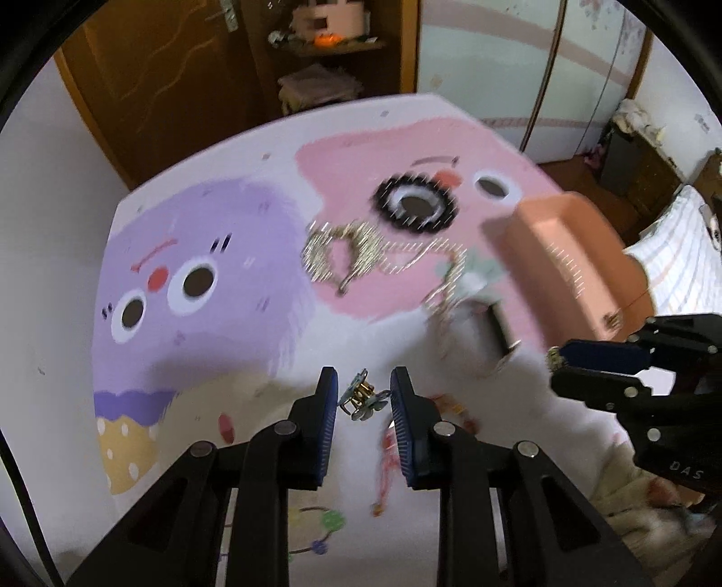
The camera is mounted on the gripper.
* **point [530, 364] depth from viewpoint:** 19.9 cm
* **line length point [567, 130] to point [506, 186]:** 165.1 cm
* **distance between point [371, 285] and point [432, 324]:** 6.2 cm
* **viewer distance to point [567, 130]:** 108.9 cm
